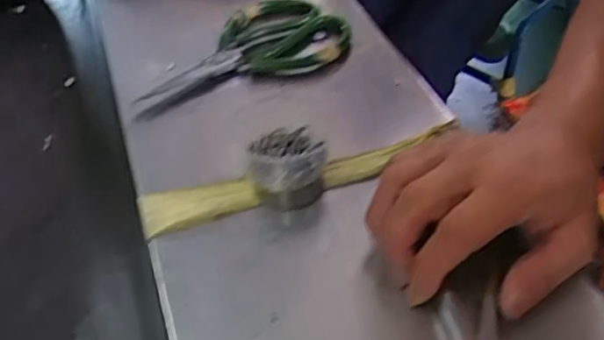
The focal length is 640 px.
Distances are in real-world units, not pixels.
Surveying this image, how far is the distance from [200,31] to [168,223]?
343mm

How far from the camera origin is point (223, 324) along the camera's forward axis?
1.108ft

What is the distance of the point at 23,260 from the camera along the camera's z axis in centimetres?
43.3

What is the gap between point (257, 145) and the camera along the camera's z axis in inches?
16.04

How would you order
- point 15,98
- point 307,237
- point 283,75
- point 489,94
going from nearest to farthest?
point 307,237 → point 283,75 → point 15,98 → point 489,94

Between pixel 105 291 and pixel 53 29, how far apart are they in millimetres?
339

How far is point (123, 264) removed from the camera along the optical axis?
0.421m

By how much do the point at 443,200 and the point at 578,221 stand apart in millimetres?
75

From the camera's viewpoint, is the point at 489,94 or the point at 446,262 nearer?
the point at 446,262

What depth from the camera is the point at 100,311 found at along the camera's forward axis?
39.4 cm

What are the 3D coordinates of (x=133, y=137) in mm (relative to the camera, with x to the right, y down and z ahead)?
(-130, -25, 492)

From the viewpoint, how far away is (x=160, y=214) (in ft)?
1.303

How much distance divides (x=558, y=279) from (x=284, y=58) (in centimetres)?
27.7

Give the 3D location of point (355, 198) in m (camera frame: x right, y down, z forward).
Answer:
(0.034, 0.018, 0.404)

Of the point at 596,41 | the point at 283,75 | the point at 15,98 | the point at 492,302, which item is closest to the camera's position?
the point at 492,302

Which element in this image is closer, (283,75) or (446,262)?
(446,262)

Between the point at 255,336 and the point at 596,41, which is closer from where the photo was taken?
the point at 255,336

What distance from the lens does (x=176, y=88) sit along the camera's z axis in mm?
485

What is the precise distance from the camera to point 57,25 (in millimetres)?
639

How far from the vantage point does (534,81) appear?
116.9cm

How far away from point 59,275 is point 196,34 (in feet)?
1.115

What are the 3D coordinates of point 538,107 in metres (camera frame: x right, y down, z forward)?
(0.154, -0.041, 0.415)

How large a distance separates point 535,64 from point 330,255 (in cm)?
92.7
